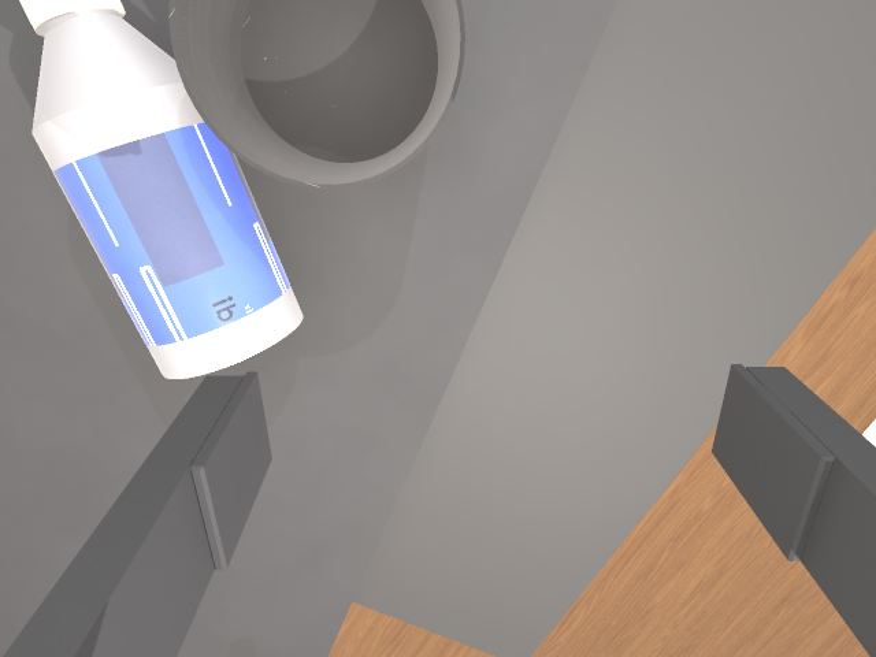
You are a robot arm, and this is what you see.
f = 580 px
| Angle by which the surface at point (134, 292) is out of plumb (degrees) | 60 deg |
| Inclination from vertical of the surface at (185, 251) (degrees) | 72 deg |
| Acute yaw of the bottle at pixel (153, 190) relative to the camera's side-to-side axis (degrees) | 73 deg |
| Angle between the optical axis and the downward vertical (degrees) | 20 deg |
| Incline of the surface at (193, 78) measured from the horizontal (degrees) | 89 deg |
